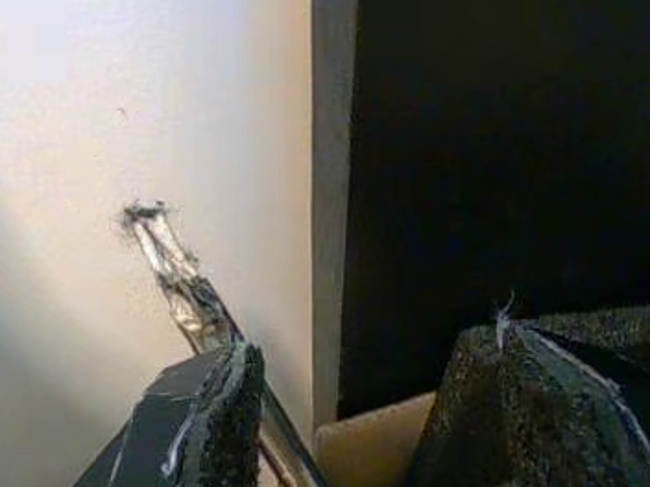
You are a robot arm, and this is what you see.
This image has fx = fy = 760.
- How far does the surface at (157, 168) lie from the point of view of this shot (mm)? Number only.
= 370
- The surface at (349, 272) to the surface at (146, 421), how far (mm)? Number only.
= 204
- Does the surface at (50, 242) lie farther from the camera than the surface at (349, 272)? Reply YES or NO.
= YES.
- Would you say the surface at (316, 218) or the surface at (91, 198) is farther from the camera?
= surface at (91, 198)
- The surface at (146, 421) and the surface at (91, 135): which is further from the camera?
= surface at (91, 135)
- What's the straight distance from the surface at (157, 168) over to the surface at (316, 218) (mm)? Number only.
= 120
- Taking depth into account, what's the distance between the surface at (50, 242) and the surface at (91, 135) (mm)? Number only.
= 69
